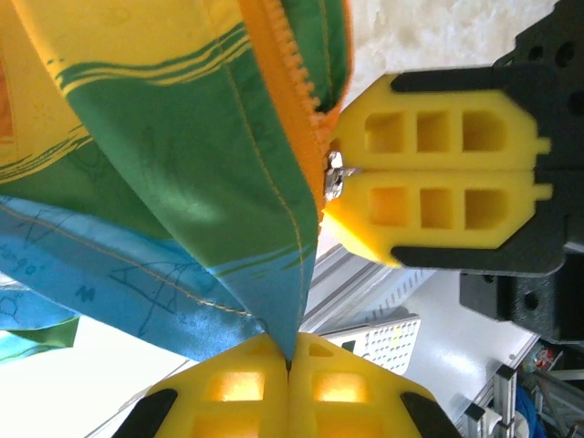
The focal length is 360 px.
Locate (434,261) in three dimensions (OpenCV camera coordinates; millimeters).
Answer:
(38, 10, 91)

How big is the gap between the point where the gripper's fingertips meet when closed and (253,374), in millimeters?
23

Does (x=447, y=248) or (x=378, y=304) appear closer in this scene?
(x=447, y=248)

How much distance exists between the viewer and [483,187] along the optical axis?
0.087 metres

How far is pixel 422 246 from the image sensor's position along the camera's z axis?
0.092m

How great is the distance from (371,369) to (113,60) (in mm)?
80

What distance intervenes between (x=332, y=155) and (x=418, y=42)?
0.303 m

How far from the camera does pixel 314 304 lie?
346 millimetres

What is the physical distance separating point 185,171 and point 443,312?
1.671ft

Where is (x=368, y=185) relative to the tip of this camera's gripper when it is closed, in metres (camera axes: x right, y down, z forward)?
(0.021, -0.044, 0.000)

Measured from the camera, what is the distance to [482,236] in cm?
8.8

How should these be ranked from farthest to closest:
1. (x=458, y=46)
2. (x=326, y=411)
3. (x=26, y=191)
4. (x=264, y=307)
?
(x=458, y=46)
(x=26, y=191)
(x=264, y=307)
(x=326, y=411)

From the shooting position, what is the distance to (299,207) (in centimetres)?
7.9

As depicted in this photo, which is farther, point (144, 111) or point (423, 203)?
point (423, 203)

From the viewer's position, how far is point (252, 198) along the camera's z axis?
77mm

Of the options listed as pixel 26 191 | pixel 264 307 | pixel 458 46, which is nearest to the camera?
pixel 264 307

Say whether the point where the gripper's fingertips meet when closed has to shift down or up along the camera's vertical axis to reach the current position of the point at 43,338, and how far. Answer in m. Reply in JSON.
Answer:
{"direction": "down", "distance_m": 0.031}

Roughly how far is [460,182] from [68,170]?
0.157 metres

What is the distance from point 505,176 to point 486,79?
2.4 centimetres

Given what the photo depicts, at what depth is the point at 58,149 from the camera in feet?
0.519

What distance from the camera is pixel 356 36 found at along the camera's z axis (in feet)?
0.943

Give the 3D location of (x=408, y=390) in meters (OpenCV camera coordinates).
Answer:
(0.022, 0.031, 0.065)

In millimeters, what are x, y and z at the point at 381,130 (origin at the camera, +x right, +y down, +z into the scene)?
(26, -25, 98)

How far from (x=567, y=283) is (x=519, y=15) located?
0.448 metres

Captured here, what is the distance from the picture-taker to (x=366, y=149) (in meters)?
0.095

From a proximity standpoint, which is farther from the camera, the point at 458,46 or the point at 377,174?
the point at 458,46

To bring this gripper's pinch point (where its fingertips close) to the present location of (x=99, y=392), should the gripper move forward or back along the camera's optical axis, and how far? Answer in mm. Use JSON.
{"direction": "forward", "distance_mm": 149}
